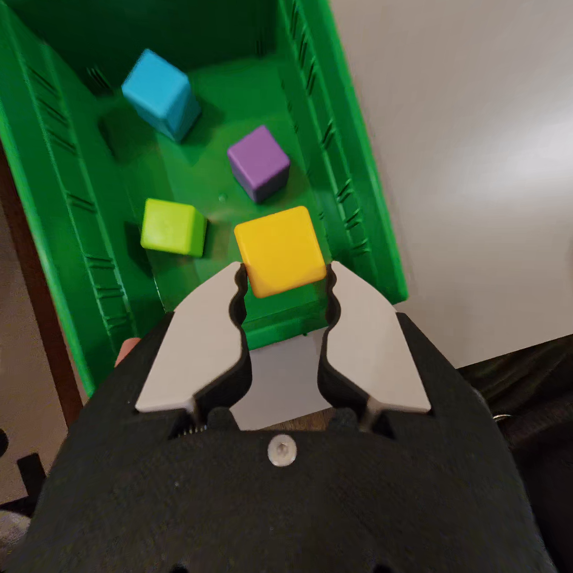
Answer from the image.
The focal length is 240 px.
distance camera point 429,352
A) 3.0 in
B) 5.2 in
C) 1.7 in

A)

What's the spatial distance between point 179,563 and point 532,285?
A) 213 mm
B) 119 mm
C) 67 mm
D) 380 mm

D)

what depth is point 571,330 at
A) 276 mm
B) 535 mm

A)

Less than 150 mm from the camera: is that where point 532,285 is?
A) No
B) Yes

A)

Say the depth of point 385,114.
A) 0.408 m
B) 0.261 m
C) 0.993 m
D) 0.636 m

B)

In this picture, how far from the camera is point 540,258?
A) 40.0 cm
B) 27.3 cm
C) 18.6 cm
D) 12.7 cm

B)

